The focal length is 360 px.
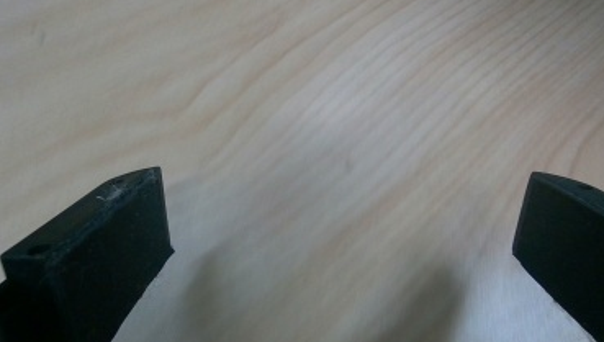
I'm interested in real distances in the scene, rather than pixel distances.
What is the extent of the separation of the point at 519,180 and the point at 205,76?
0.413 ft

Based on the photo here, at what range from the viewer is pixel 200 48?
0.498ft

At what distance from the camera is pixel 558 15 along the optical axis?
0.17 metres

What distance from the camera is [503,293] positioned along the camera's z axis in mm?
107

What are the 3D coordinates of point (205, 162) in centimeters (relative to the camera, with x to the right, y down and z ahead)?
(-3.4, -0.3, 12.6)

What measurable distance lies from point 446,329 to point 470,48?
11.8 centimetres

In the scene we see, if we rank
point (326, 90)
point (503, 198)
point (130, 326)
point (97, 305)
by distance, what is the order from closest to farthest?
1. point (97, 305)
2. point (130, 326)
3. point (503, 198)
4. point (326, 90)

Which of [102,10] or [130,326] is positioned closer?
[130,326]

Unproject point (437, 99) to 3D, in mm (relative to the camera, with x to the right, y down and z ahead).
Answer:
(55, -29, 141)

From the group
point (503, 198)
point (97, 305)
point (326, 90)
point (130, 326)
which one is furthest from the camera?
point (326, 90)

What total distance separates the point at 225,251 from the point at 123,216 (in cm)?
4.6

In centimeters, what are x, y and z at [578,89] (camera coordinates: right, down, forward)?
(11.6, -3.4, 14.5)

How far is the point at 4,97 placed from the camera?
0.452ft

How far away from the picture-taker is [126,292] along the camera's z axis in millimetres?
71

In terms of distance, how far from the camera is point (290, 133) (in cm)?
13.2

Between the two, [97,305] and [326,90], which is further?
[326,90]

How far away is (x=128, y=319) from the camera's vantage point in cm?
10.2

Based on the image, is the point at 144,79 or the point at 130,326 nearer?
the point at 130,326

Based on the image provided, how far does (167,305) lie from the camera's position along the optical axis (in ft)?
0.34

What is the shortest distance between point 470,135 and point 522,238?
0.200 feet

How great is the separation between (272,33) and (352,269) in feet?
0.35

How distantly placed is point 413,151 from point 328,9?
0.08 metres

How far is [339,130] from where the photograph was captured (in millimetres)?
133
